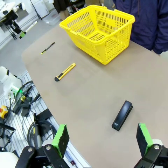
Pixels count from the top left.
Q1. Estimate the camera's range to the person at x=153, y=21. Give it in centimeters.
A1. 63.0 centimetres

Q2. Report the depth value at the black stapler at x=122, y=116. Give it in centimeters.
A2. 45.8 centimetres

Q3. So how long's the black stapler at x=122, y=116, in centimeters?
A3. 11.5 centimetres

